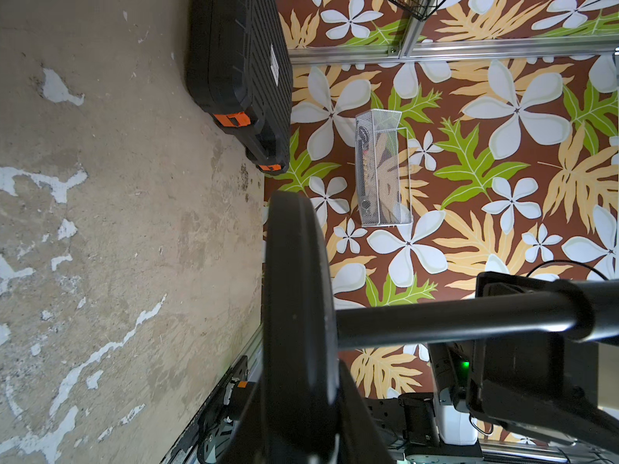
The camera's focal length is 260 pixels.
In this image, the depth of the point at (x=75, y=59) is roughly 202 mm.
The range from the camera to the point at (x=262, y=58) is 423 mm.
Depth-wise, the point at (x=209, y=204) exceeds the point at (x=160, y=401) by 98 mm.
